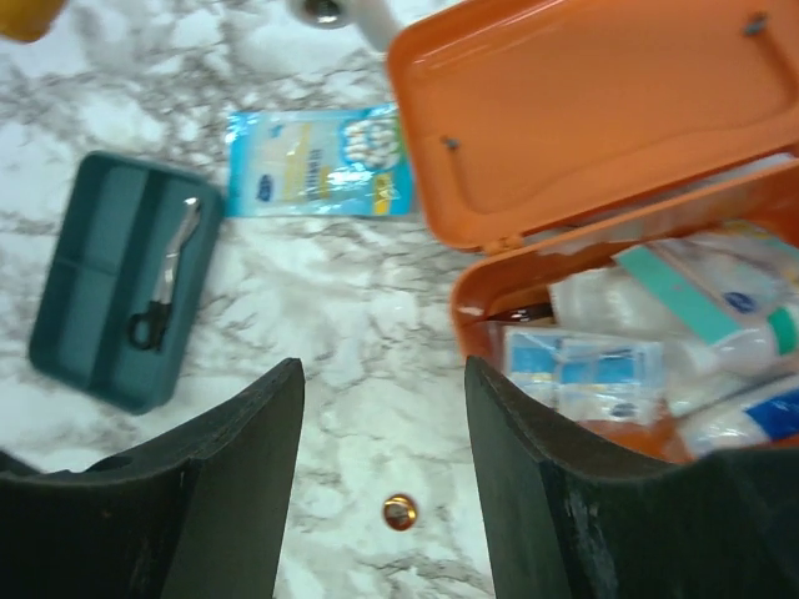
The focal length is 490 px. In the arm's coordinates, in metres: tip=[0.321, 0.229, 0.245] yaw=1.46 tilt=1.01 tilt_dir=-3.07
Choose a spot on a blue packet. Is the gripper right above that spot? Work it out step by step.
Blue packet: pixel (331, 162)
Going straight down, the gripper lands at: (480, 361)
Gap right in the image ≈ -0.112 m
Gap up in the image ≈ 0.160 m
Image right, in the arm's axes = (cos(yaw), sin(yaw)) = (cos(1.46), sin(1.46)) = (0.111, 0.994)
Image up, in the arm's axes = (-sin(yaw), cos(yaw)) = (-0.994, 0.111)
Move = gap right × image right + gap up × image up = -0.112 × (0.111, 0.994) + 0.160 × (-0.994, 0.111) = (-0.171, -0.094) m
New position = tip + move = (0.321, 0.229) + (-0.171, -0.094) = (0.150, 0.135) m
Distance to move = √((-0.171)² + (-0.094)²) = 0.195 m
Lined up (within 0.02 m)? 0.195 ≥ 0.02, so no
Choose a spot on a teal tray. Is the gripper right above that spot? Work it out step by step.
Teal tray: pixel (122, 217)
Going straight down, the gripper lands at: (480, 361)
Gap right in the image ≈ -0.336 m
Gap up in the image ≈ 0.139 m
Image right, in the arm's axes = (cos(yaw), sin(yaw)) = (cos(1.46), sin(1.46)) = (0.111, 0.994)
Image up, in the arm's axes = (-sin(yaw), cos(yaw)) = (-0.994, 0.111)
Move = gap right × image right + gap up × image up = -0.336 × (0.111, 0.994) + 0.139 × (-0.994, 0.111) = (-0.175, -0.319) m
New position = tip + move = (0.321, 0.229) + (-0.175, -0.319) = (0.146, -0.090) m
Distance to move = √((-0.175)² + (-0.319)²) = 0.364 m
Lined up (within 0.02 m)? 0.364 ≥ 0.02, so no
